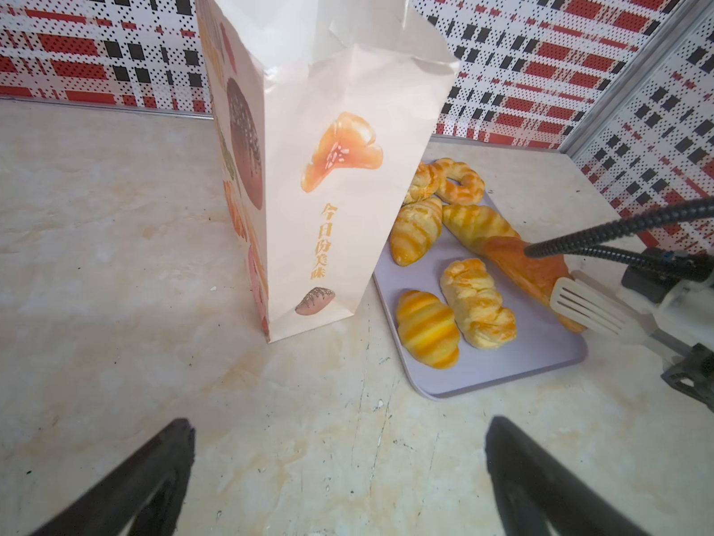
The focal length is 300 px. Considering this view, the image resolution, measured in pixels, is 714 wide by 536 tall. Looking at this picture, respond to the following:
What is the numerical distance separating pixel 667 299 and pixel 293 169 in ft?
1.011

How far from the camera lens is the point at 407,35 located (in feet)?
0.600

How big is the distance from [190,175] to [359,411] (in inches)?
14.79

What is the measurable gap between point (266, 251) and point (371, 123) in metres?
0.102

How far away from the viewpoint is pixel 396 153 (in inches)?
7.12

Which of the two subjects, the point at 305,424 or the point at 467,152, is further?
the point at 467,152

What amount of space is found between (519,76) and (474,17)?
0.172 m

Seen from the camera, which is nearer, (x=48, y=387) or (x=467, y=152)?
(x=48, y=387)

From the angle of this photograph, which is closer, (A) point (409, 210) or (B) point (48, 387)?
(B) point (48, 387)

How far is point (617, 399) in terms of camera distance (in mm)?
403

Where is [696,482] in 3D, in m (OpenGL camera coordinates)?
(0.386, -0.229, -0.368)

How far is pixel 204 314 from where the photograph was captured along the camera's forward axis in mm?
322

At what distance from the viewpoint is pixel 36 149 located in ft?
1.242

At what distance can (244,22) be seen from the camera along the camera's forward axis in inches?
10.44

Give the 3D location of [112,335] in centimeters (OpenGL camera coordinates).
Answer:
(-24.4, -6.3, -28.7)

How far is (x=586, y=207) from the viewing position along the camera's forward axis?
645 mm

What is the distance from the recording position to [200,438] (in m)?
0.262

